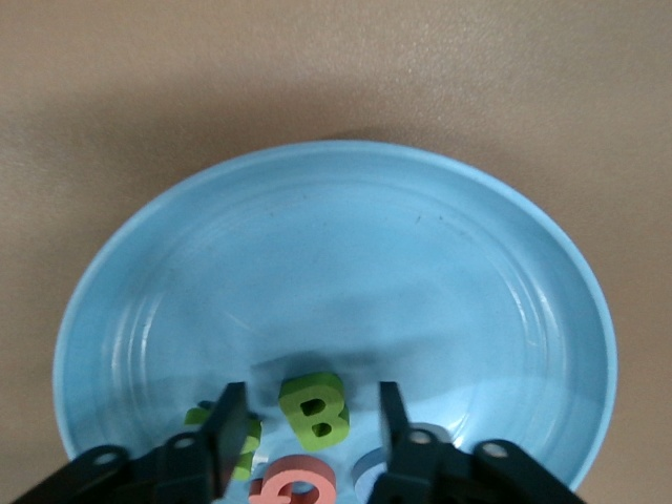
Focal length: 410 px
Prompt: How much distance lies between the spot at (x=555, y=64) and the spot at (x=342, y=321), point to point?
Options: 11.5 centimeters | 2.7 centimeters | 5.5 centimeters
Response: 11.5 centimeters

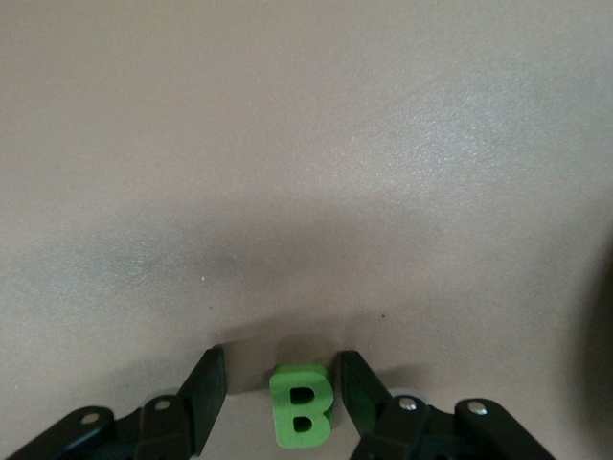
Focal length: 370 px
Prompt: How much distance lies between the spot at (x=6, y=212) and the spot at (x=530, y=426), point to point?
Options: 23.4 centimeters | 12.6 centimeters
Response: 23.4 centimeters

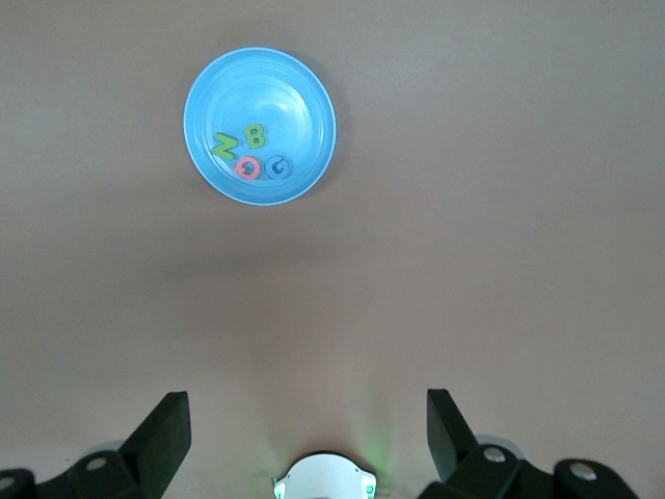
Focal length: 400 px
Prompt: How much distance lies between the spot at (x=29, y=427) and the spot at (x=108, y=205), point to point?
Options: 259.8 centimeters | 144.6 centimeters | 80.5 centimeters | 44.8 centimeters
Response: 44.8 centimeters

